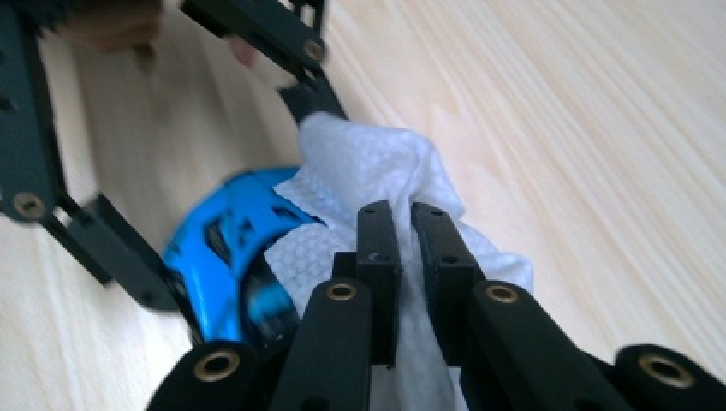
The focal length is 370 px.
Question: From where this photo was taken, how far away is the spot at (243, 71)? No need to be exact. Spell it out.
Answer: seventeen centimetres

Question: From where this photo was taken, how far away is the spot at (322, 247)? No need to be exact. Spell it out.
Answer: ten centimetres

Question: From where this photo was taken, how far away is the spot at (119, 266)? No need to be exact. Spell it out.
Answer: ten centimetres

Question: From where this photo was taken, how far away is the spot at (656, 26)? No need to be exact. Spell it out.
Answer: twenty-three centimetres

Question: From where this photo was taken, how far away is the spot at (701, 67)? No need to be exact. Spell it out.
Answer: twenty-two centimetres

